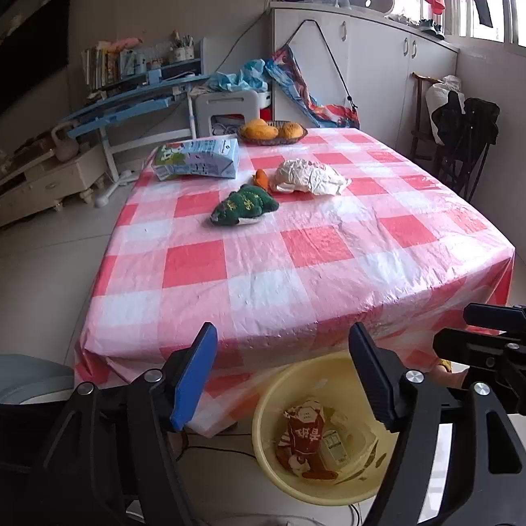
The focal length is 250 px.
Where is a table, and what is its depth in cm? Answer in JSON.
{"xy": [303, 263], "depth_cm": 21.3}
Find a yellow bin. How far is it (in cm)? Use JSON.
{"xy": [275, 445], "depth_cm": 40.2}
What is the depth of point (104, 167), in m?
1.242
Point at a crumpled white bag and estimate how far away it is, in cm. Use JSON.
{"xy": [309, 178], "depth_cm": 28.8}
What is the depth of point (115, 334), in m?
0.152
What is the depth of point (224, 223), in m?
0.243
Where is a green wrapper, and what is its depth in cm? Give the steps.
Location: (244, 204)
Endpoints: (210, 215), (269, 194)
Span in the image = sqrt((269 - 210)^2 + (215 - 194)^2) = 63 px
True span ≈ 6.4 cm
Depth = focal length * true span / span in the image = 250 * 6.4 / 63 = 25.4 cm
